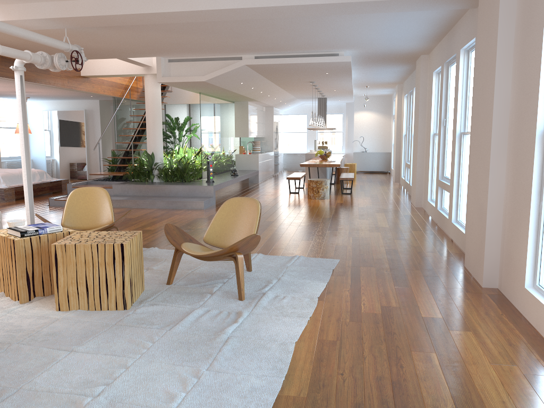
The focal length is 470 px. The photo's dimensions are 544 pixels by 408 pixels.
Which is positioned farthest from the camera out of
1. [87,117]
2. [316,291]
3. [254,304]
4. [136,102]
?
[87,117]

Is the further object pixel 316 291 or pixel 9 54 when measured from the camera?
pixel 9 54

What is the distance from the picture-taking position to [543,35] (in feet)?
10.4

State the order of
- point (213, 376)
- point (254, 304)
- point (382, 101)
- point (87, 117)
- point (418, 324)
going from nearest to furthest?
1. point (213, 376)
2. point (418, 324)
3. point (254, 304)
4. point (87, 117)
5. point (382, 101)

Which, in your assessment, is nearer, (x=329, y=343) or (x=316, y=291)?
(x=329, y=343)

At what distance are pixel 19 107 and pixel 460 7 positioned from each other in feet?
17.1

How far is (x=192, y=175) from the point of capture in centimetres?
973

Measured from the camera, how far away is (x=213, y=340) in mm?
2997

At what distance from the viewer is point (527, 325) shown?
3.25 metres

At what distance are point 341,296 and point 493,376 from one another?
145 cm

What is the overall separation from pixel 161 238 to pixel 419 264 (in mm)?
3221

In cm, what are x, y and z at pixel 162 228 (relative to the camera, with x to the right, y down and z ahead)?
(-156, 35, 675)

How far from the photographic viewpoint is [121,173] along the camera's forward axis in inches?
398

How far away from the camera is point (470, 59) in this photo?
567 centimetres

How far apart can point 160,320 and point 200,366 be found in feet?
2.66

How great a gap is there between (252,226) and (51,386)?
2.13 meters

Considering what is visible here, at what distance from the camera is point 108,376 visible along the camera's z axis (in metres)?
2.57

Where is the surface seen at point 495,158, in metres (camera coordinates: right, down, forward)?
(1.85, -0.38, 3.90)

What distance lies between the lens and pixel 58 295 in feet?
11.6

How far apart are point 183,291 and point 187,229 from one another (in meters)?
2.76

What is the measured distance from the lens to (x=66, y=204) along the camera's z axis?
5.21 meters

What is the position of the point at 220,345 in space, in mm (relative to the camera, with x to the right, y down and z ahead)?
(-320, 880, 2939)

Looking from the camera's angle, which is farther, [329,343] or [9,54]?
[9,54]
